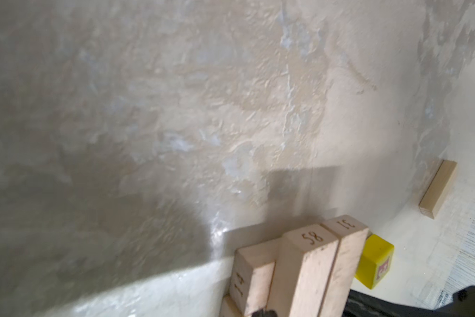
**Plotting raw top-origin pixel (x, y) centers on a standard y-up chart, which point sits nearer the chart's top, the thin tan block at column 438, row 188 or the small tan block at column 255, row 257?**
the small tan block

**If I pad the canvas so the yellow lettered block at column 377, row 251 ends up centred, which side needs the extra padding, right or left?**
right

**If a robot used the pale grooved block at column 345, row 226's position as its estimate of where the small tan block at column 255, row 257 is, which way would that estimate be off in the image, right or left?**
right

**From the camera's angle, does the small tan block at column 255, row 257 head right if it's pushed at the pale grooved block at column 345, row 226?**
yes

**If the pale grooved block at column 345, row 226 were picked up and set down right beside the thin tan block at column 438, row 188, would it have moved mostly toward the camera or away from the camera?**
away from the camera

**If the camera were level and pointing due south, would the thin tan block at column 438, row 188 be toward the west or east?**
west

